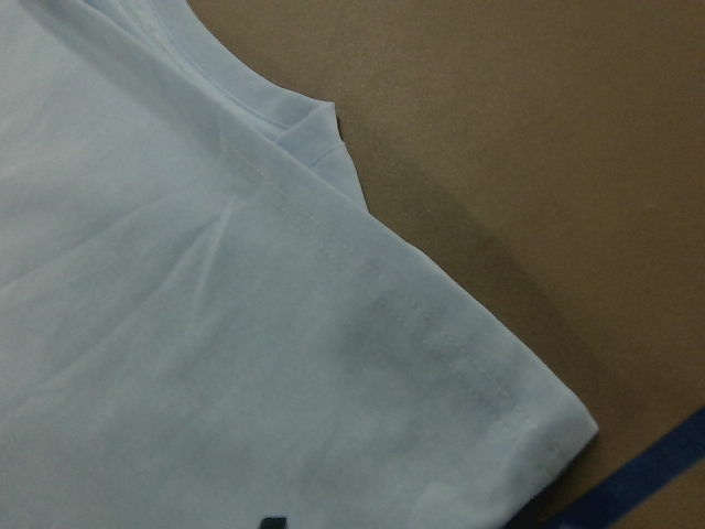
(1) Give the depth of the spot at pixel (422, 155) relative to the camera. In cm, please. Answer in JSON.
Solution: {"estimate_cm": 18.9}
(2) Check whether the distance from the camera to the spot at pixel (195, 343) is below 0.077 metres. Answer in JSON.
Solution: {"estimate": false}
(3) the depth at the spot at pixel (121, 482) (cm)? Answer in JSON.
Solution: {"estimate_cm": 17.8}
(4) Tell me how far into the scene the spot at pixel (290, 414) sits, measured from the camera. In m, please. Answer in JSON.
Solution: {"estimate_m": 0.170}
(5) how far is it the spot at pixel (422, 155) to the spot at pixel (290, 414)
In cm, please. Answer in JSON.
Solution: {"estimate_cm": 10.4}
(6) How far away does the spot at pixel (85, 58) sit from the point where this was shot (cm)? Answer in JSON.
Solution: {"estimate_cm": 24.7}
